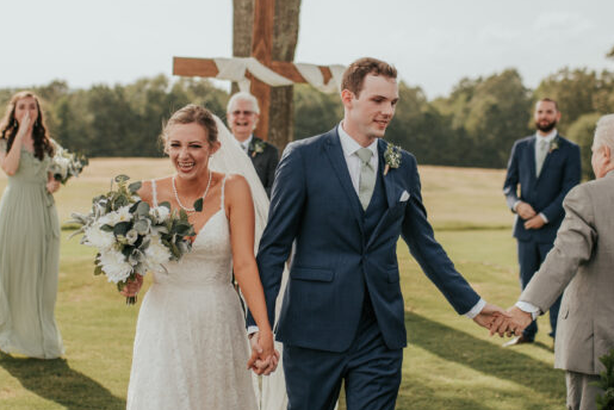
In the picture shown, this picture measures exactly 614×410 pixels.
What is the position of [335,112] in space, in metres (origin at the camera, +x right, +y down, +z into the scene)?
(1.08, -3.52, 34.61)

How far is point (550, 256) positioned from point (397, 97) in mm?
1122

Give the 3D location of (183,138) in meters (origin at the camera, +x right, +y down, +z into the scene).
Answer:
(-0.59, -0.31, 4.31)

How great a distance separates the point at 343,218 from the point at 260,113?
4439 millimetres

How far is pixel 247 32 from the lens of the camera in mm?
11276

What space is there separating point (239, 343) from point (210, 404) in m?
0.33

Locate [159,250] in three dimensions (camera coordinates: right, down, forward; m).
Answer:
(-0.67, 0.21, 4.14)

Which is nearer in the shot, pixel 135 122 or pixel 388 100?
pixel 388 100

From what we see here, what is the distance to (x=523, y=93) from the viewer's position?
5486cm

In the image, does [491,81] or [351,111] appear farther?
[491,81]

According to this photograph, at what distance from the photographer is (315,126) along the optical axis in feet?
111

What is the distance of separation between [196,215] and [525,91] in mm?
53657

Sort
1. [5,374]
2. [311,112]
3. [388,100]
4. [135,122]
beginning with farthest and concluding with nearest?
[311,112]
[135,122]
[5,374]
[388,100]

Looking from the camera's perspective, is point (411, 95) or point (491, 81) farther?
point (491, 81)

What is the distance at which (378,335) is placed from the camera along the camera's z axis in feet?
14.0

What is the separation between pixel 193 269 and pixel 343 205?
0.81 m

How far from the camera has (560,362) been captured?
477 centimetres

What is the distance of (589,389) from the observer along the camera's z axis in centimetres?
476

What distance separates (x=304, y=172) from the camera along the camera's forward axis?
14.0ft

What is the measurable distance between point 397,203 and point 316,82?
414 cm

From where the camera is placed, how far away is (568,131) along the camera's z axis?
180ft

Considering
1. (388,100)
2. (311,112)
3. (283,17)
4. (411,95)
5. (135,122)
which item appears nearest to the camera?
(388,100)

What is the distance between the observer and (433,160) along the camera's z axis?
1598 inches
